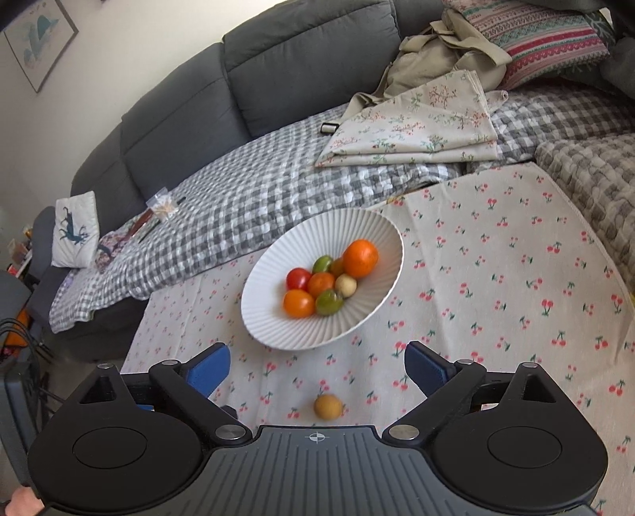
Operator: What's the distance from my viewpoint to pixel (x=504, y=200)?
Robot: roughly 31.3 centimetres
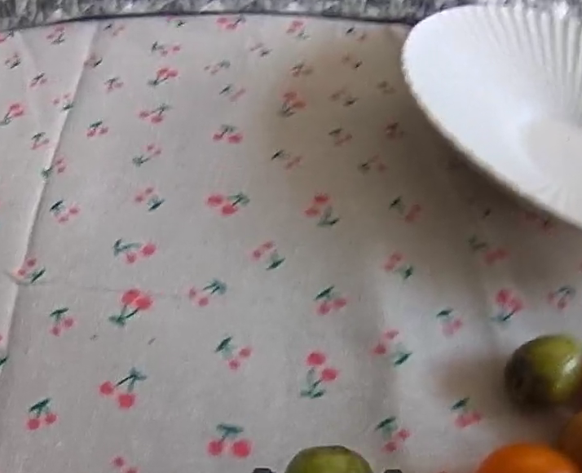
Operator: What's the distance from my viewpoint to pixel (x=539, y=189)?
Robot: roughly 27.8 centimetres
